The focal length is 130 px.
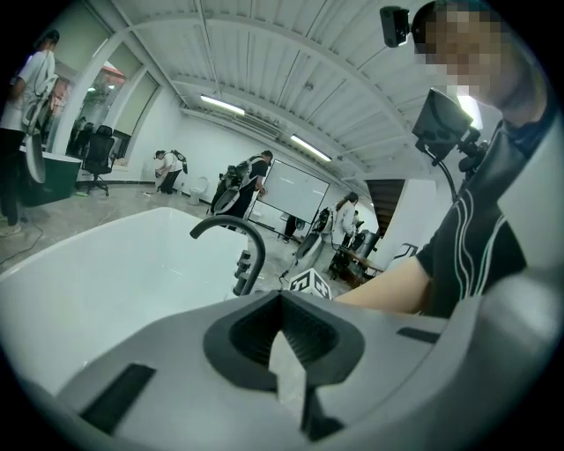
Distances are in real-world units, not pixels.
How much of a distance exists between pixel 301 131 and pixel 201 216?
10.029 ft

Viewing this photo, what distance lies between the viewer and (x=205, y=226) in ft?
0.932

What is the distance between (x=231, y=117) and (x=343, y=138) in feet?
9.564

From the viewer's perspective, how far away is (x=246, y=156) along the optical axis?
355.2 cm

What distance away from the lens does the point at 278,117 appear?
2351 mm

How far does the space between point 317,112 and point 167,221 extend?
282.9 centimetres

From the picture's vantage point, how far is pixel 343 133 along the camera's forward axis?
7.341 ft

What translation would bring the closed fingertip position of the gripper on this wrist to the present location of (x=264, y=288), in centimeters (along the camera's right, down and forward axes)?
(-16.7, 63.6, 126.0)

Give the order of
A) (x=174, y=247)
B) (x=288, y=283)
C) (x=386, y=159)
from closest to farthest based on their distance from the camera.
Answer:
(x=174, y=247)
(x=288, y=283)
(x=386, y=159)

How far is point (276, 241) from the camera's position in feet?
10.618

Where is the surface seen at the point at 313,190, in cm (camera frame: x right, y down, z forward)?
(63.7, -65.9, 240.8)

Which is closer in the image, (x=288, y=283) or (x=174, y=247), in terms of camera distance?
(x=174, y=247)

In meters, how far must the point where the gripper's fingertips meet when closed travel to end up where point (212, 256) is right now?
0.980

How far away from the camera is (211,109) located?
106.52 inches

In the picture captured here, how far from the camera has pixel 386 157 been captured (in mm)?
2176

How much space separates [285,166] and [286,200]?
0.633 metres

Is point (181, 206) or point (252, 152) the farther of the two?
point (252, 152)

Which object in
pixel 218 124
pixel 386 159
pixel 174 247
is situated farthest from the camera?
pixel 218 124

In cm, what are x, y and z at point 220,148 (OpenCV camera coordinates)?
(-168.3, -223.0, 332.9)

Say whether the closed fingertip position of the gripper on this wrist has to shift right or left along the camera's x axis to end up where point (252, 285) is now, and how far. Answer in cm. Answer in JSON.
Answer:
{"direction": "left", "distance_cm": 8.3}

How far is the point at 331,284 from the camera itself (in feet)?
7.051

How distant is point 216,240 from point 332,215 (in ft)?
4.690

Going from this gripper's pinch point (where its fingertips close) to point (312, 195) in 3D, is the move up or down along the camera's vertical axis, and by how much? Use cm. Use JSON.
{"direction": "up", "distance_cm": 61.4}

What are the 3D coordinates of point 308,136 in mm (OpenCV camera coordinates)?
(722, -2199, 2852)

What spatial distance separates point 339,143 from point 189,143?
405.6 cm

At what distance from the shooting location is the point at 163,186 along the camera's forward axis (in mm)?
2663

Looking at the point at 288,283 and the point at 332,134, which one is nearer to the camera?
the point at 288,283
